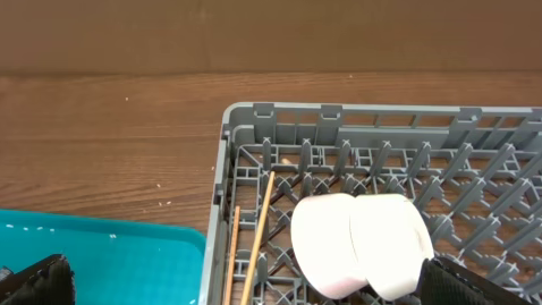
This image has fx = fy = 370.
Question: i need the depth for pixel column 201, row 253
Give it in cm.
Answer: 49.6 centimeters

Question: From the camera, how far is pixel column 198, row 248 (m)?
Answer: 0.498 meters

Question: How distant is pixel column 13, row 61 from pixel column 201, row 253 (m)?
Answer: 0.554 meters

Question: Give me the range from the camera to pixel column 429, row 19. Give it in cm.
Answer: 62.5 centimeters

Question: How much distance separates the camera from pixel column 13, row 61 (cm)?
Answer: 68.3 centimeters

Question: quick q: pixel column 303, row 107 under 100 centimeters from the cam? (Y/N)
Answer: Y

